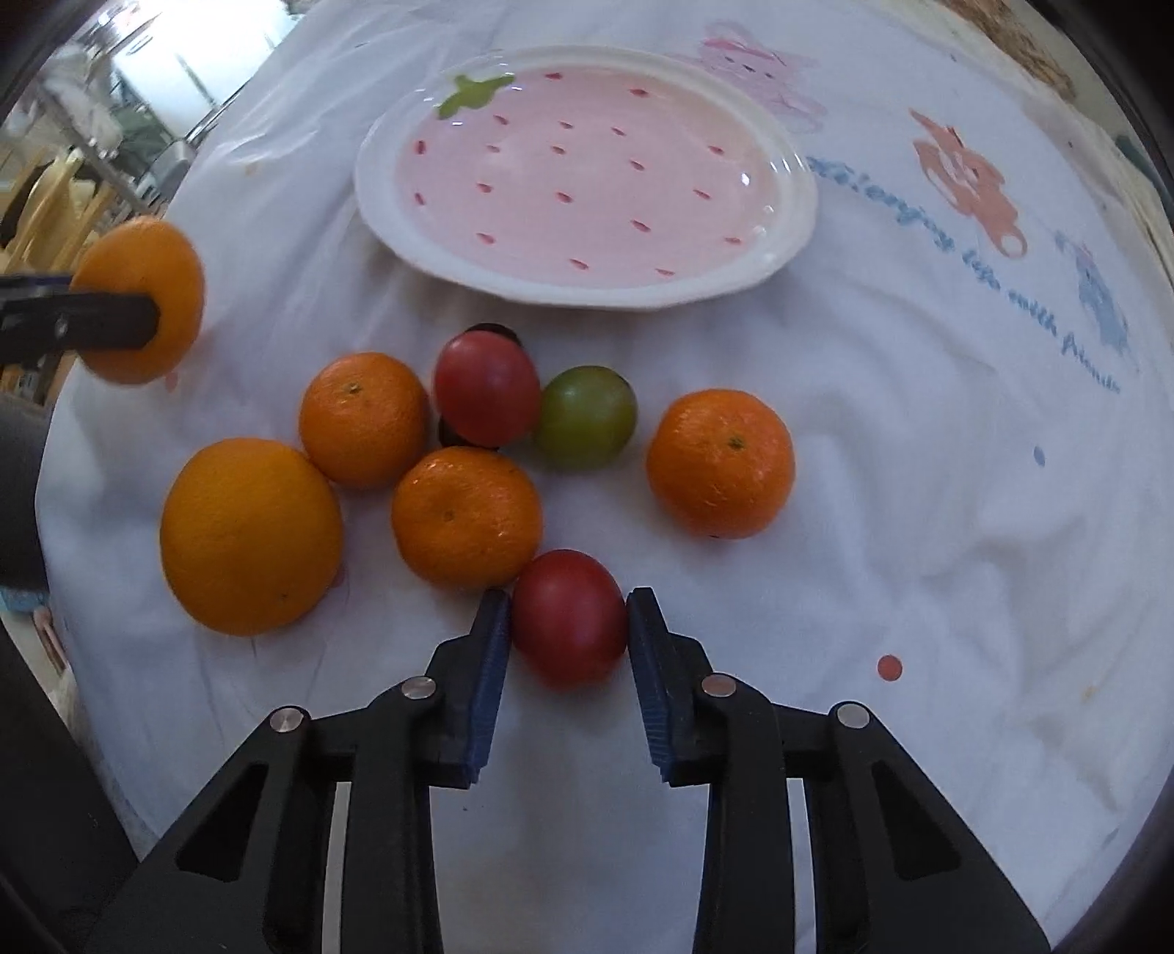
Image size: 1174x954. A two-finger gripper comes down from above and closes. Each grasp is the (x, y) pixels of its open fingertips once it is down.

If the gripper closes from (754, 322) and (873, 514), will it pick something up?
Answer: No

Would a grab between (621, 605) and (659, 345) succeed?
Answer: No

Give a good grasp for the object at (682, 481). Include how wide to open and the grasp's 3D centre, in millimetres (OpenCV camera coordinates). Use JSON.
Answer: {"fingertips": [[699, 377], [730, 578]], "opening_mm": 63, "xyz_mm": [44, -4, 132]}

